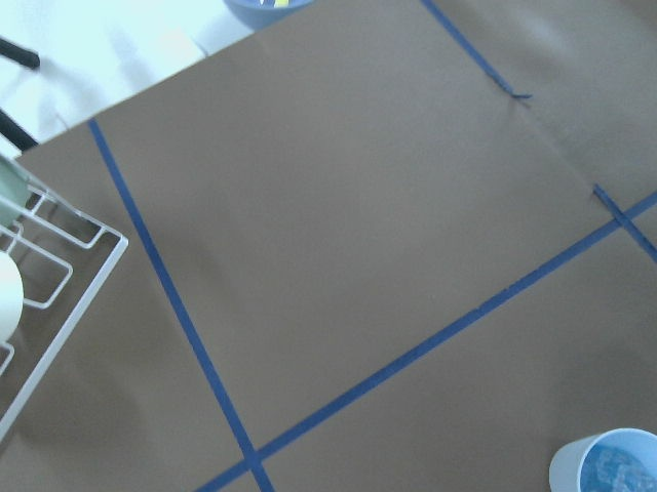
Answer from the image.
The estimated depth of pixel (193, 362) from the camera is 44 cm.
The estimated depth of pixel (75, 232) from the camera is 50 cm.
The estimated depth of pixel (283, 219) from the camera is 50 cm.
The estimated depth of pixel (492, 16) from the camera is 59 cm.
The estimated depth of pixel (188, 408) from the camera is 43 cm.
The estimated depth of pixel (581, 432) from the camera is 40 cm.
